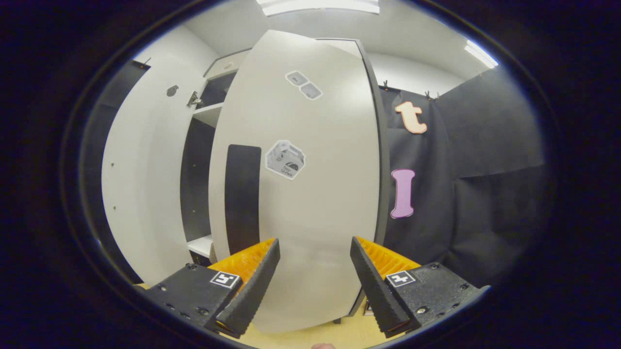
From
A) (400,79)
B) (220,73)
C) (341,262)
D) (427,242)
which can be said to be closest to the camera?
(341,262)

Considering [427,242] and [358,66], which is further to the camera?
[427,242]

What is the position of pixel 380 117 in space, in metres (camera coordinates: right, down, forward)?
(0.127, -0.129, 0.247)

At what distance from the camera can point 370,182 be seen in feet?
0.796

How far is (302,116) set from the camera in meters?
0.243

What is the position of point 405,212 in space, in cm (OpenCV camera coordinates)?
(51.6, 21.1, 72.4)

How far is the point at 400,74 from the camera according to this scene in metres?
0.854

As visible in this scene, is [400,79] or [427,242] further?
[400,79]

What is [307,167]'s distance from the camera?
240 millimetres

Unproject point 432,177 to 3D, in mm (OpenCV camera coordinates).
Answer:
(714, -4, 712)

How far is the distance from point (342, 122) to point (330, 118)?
0.022 meters

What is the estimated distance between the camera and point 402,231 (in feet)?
2.357

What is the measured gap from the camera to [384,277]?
75 mm

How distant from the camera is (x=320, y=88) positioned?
0.248 meters

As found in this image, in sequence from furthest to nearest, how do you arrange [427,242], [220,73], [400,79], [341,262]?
1. [400,79]
2. [427,242]
3. [220,73]
4. [341,262]

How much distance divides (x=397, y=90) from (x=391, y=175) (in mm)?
761

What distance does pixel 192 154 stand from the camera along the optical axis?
363 mm

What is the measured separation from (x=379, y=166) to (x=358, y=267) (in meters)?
0.189

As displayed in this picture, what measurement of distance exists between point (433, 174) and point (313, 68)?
888 millimetres

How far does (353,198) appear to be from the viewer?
24.0 cm

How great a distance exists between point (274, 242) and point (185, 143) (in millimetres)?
415

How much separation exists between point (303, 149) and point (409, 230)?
2.735 feet

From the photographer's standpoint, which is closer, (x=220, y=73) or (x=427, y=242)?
(x=220, y=73)
